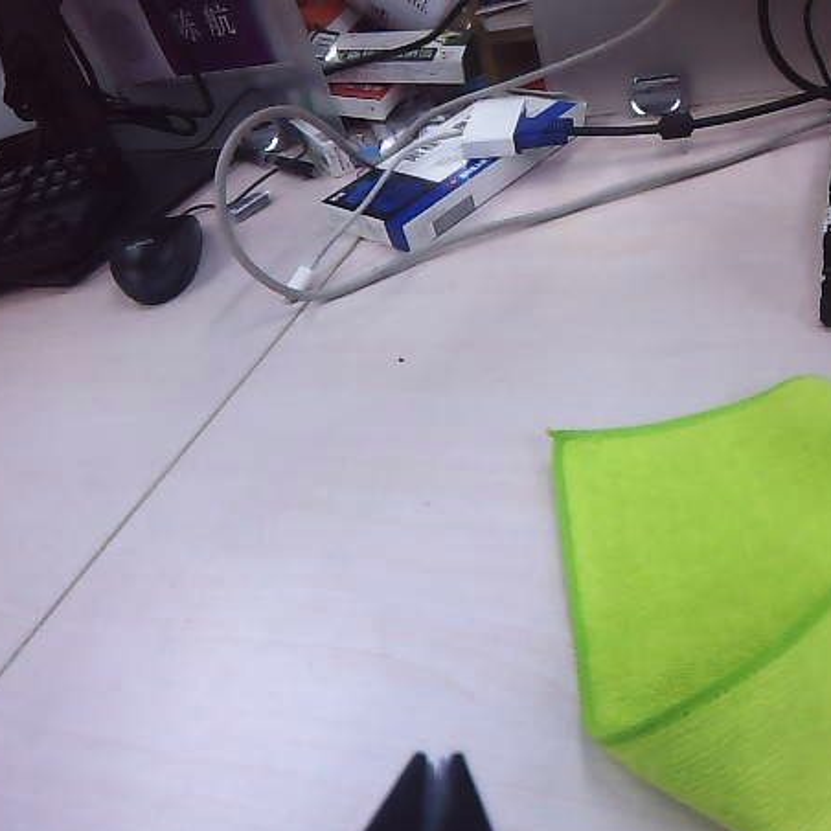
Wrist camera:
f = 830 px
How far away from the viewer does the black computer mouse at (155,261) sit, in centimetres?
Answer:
It's about 59.8 centimetres away.
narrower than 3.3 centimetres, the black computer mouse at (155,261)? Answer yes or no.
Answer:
No
